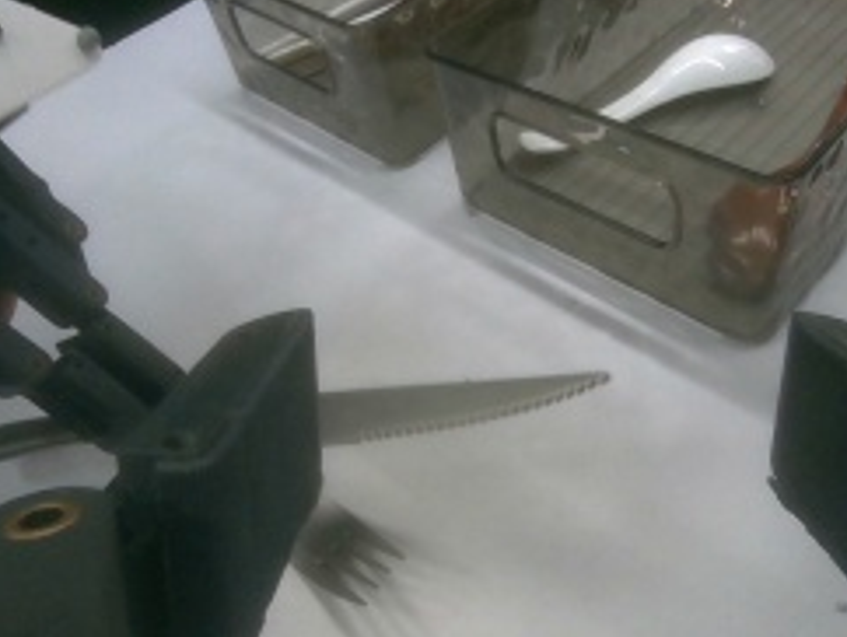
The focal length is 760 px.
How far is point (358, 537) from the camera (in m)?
0.245
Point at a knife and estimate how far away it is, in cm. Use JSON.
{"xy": [421, 407], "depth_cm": 21.7}
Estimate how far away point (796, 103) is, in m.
0.353
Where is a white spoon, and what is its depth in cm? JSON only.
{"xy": [719, 61], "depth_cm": 35.6}
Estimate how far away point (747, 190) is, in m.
0.222
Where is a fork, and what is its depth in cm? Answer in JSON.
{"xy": [341, 551], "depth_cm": 24.2}
